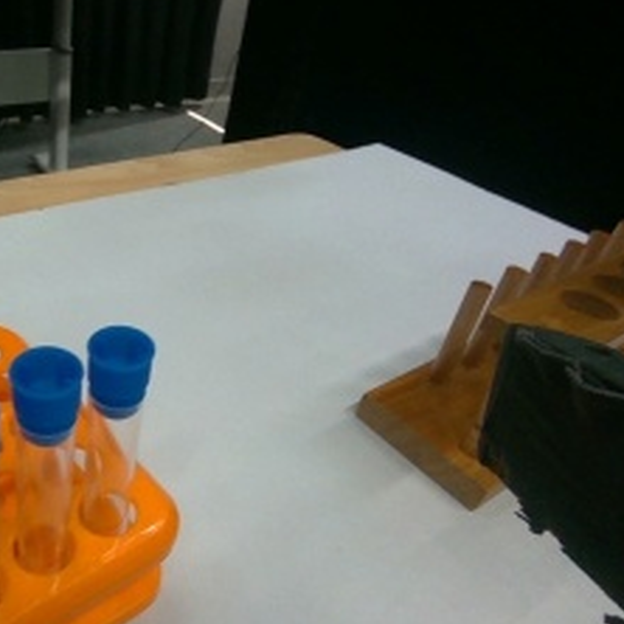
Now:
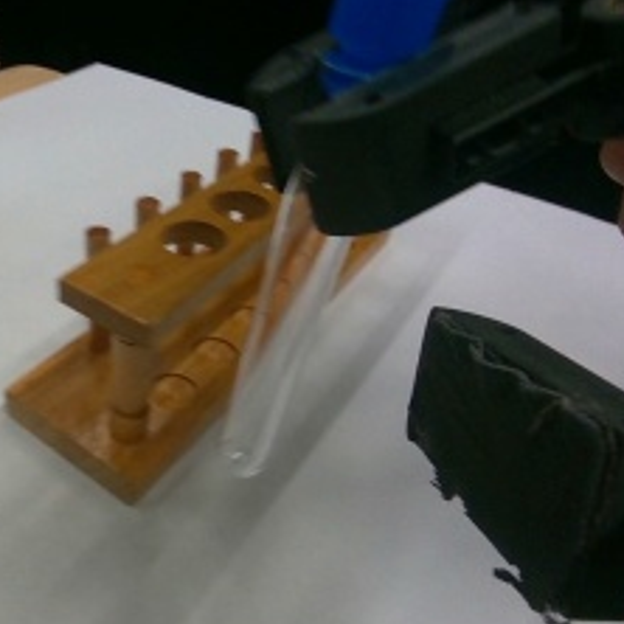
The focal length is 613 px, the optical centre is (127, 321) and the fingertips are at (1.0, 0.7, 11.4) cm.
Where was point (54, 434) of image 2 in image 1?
[406, 438]
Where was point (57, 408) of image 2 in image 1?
[411, 418]
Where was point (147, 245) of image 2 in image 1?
[550, 303]
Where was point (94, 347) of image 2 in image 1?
[435, 376]
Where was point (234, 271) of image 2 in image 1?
out of view
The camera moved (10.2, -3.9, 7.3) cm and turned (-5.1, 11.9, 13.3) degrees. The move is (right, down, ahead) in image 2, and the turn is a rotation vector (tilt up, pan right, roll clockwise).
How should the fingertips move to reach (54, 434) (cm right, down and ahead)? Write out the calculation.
In image 1: (406, 438)
Lens distortion: small
With the camera's turn undone = (406, 438) rotated by (5.1, -11.9, -13.3) degrees = (274, 329)
Disparity in x = 274 − 54 = 220 px
Pixels from centre = 274 − 127 = 147 px
Depth = (focal length × move right − pixels from centre × move ahead) ÷ disparity = (613 × 10.2 − 147 × 7.3) ÷ 220 = (6252.6 − 1073.1) ÷ 220 = 5179.5 ÷ 220 = 23.5 cm
Right of the camera = (x − centre x) × depth ÷ focal length = (54 − 127) × 23.5 ÷ 613 = -2.8 cm
Down from the camera = (y − centre y) × depth ÷ focal length = (434 − 321) × 23.5 ÷ 613 = 4.3 cm
From the fingertips = (right, down, depth) − fingertips = (-2.8, 4.3, 23.5) − (1.0, 0.7, 11.4) = (-3.8, 3.6, 12.1) cm
Would the fingertips close on that exact spot? no
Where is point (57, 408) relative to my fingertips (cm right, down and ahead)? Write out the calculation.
In image 1: (411, 418)
Lens distortion: small
With the camera's turn undone = (411, 418) rotated by (5.1, -11.9, -13.3) degrees = (275, 310)
Disparity in x = 275 − 57 = 218 px
Pixels from centre = 275 − 127 = 148 px
Depth = (focal length × move right − pixels from centre × move ahead) ÷ disparity = (613 × 10.2 − 148 × 7.3) ÷ 218 = (6252.6 − 1080.4) ÷ 218 = 5172.2 ÷ 218 = 23.7 cm
Right of the camera = (x − centre x) × depth ÷ focal length = (57 − 127) × 23.7 ÷ 613 = -2.7 cm
Down from the camera = (y − centre y) × depth ÷ focal length = (408 − 321) × 23.7 ÷ 613 = 3.4 cm
From the fingertips = (right, down, depth) − fingertips = (-2.7, 3.4, 23.7) − (1.0, 0.7, 11.4) = (-3.7, 2.7, 12.3) cm
Would the fingertips close on that exact spot? no
